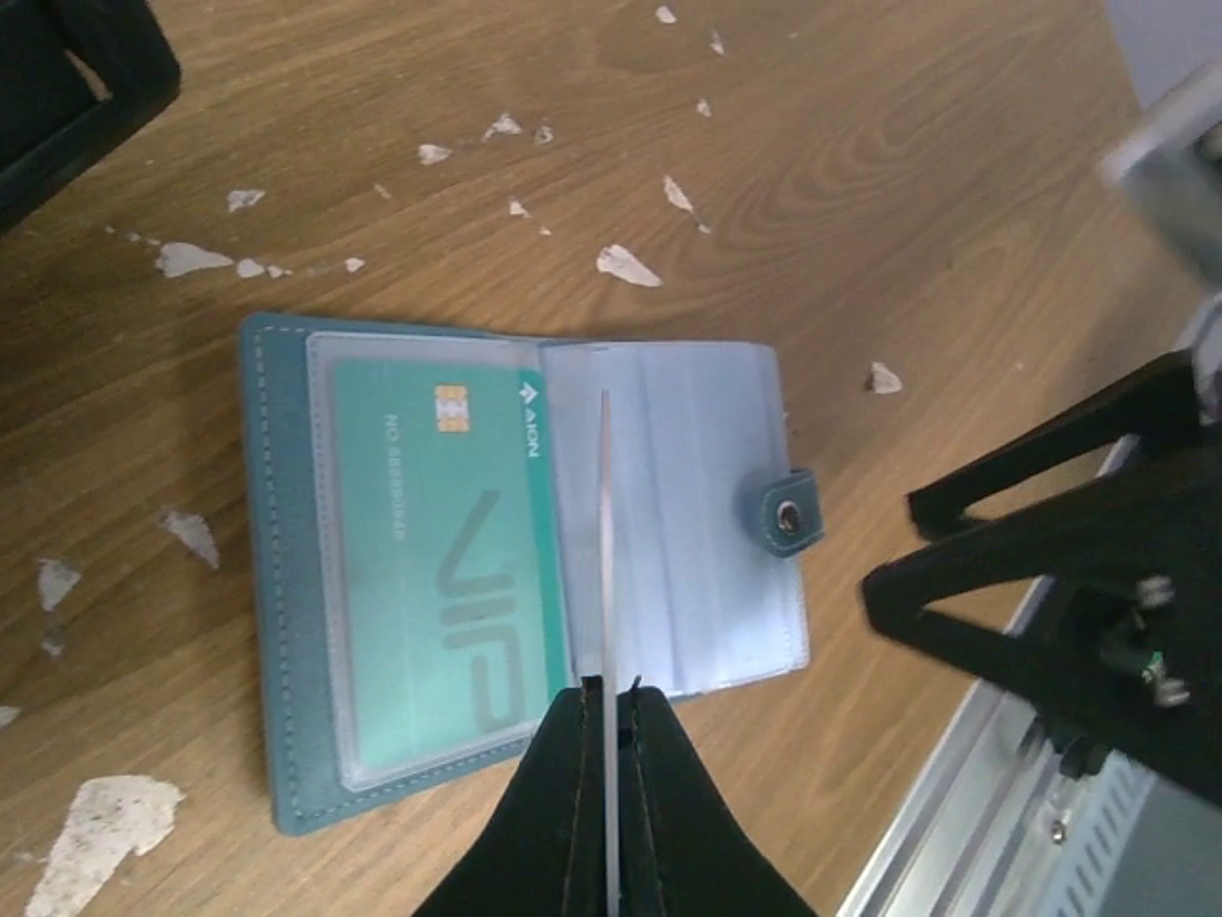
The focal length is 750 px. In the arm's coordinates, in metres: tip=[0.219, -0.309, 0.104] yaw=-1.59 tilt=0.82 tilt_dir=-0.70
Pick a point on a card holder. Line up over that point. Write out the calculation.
Card holder: at (417, 654)
Spot straight below the gripper: (409, 678)
Gap right in the image ≈ 0.001 m
Gap up in the image ≈ 0.005 m
Image right, in the arm's axes = (cos(yaw), sin(yaw)) = (cos(-1.59), sin(-1.59)) = (-0.019, -1.000)
Image up, in the arm's axes = (-sin(yaw), cos(yaw)) = (1.000, -0.019)
Move = gap right * image right + gap up * image up = 0.001 * (-0.019, -1.000) + 0.005 * (1.000, -0.019) = (0.005, -0.001) m
Goal = tip + move = (0.219, -0.309) + (0.005, -0.001) = (0.224, -0.310) m
Distance to move = sqrt(0.005^2 + (-0.001)^2) = 0.005 m
Lined up already (within 0.02 m)? 0.005 < 0.02, so yes
